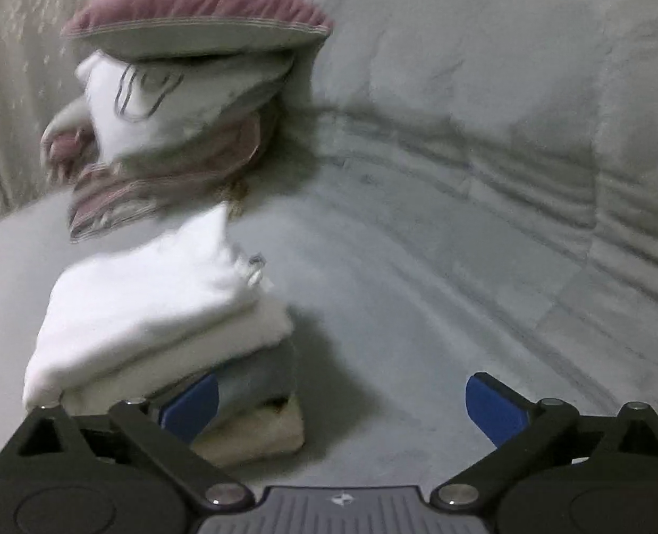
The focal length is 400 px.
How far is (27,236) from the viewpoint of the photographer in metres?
0.808

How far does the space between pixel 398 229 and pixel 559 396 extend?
0.935 feet

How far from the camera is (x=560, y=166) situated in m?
0.259

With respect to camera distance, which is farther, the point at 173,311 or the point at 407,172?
the point at 407,172

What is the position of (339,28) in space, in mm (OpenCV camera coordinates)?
(13, -366, 527)

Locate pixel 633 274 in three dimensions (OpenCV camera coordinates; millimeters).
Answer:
(218, 3, 222)

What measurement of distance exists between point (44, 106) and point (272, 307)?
233.1 cm

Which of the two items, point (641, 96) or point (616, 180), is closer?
point (641, 96)

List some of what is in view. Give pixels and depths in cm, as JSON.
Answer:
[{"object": "grey quilt", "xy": [550, 128], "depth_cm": 25.4}, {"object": "folded white garment", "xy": [151, 308], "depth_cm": 24.5}, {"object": "mauve pillow", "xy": [195, 10], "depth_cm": 47.0}]

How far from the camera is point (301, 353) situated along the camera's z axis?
37.6 centimetres

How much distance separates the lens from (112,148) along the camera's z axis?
60.4cm

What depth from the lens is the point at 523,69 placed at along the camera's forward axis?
26.5 centimetres

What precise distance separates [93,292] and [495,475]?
329 millimetres

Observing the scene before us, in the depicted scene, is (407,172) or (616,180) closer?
(616,180)

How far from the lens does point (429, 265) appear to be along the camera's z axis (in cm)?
43.1

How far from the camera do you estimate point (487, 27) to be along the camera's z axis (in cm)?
29.0

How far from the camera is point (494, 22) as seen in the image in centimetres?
28.3

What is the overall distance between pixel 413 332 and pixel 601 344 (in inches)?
7.01
